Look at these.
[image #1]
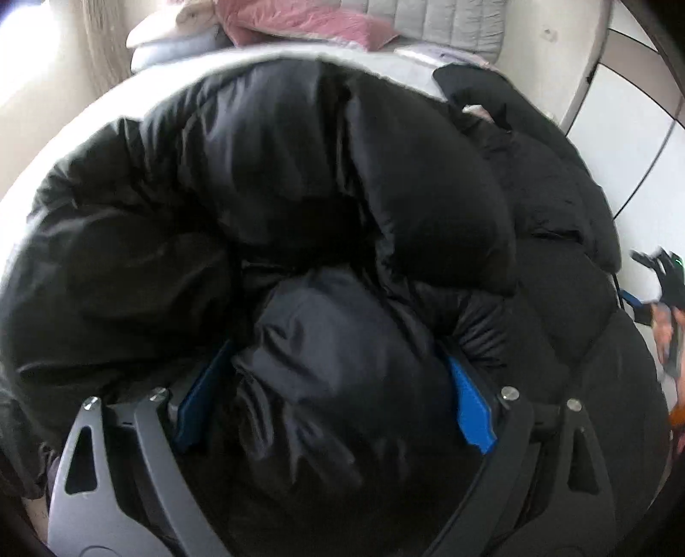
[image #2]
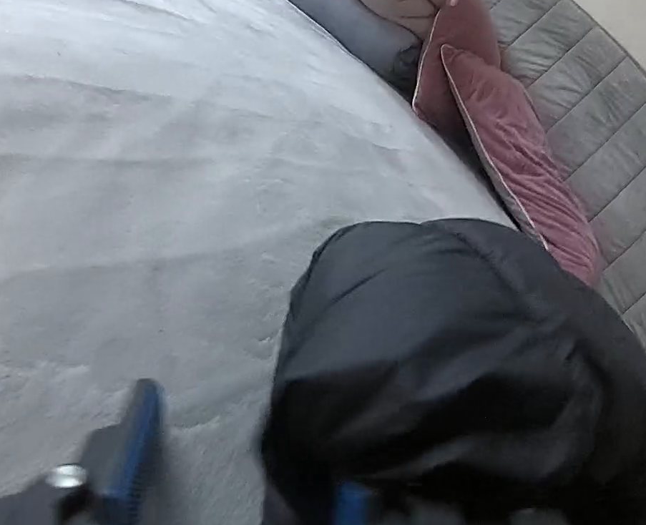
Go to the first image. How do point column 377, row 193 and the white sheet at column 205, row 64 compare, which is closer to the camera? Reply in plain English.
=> Point column 377, row 193 is in front.
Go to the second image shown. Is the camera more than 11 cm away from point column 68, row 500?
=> no
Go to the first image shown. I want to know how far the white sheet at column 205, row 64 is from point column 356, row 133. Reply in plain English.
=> ~98.7 cm
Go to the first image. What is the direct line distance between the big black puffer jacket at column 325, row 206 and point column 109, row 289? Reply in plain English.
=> I get 9.0 cm.
